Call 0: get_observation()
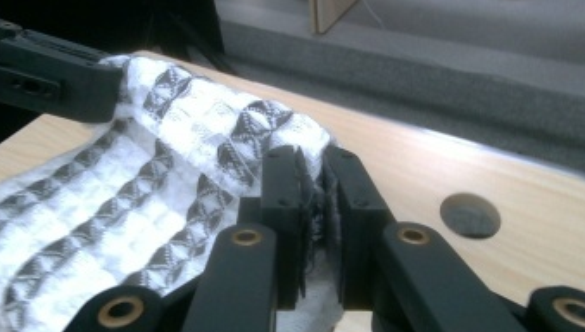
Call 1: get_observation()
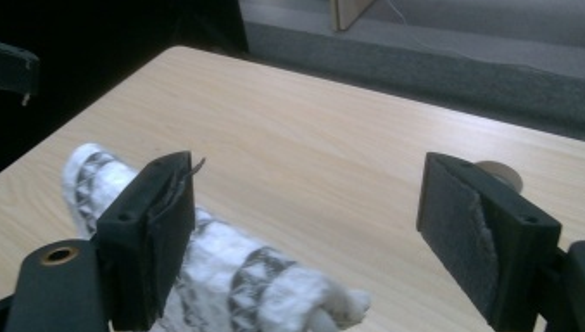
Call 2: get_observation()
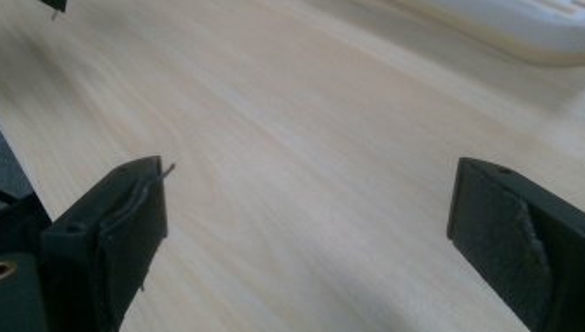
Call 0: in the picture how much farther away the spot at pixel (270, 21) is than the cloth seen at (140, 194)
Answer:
1700 mm
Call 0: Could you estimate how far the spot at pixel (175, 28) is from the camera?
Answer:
1440 mm
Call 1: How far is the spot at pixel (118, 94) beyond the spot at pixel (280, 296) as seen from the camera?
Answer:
456 mm
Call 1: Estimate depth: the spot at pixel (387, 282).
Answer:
316 mm
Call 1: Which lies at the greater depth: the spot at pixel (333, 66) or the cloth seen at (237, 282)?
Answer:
The spot at pixel (333, 66)
